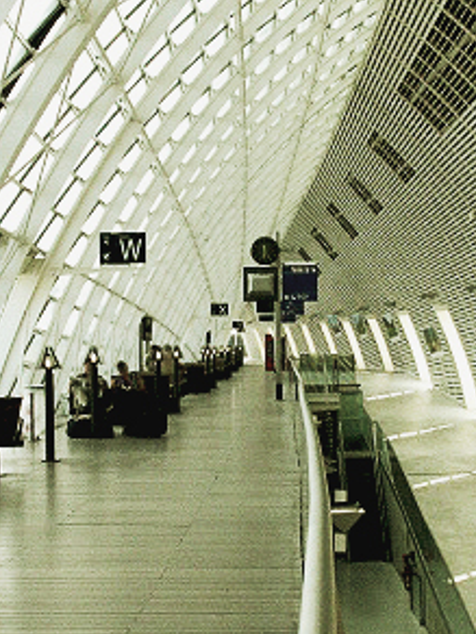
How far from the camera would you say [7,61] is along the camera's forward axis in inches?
751

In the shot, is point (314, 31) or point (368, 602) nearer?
point (368, 602)

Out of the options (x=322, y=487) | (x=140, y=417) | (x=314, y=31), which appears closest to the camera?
(x=322, y=487)

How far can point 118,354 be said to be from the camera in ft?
172

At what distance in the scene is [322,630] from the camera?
3.34 meters

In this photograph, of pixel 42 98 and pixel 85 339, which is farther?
pixel 85 339

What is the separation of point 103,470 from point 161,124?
16.0 meters

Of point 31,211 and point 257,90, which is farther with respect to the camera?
point 257,90

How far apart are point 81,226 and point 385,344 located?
46.7m

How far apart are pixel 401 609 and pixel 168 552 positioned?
63.0ft

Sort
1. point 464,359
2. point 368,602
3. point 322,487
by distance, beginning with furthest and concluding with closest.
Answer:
point 464,359 > point 368,602 > point 322,487

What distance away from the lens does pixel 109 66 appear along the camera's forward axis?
25354 mm

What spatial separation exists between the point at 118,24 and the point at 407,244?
27360 mm

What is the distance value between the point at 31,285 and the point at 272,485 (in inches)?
597

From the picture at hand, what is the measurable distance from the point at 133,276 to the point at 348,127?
12.0 meters

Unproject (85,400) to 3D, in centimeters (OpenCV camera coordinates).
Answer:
(-327, 181, 2616)

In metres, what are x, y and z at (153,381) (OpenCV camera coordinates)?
(-1.81, 1.38, 25.94)

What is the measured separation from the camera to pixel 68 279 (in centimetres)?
3772

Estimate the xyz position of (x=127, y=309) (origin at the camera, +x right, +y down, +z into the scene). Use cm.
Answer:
(-470, -31, 5171)

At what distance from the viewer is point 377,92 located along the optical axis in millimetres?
44096

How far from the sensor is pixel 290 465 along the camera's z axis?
18.2m

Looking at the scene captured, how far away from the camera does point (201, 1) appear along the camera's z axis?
28944 mm

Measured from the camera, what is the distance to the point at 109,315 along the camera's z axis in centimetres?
4824
